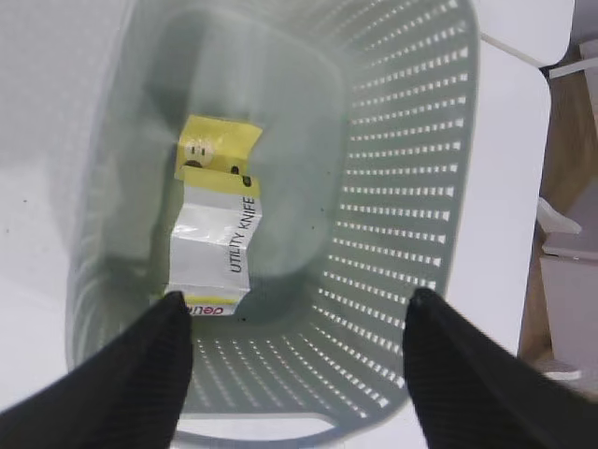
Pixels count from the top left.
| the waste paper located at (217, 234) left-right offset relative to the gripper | Left 37mm |
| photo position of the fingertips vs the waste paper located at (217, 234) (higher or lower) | Lower |
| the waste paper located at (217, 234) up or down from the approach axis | Down |
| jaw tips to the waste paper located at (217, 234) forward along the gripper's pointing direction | 98mm |
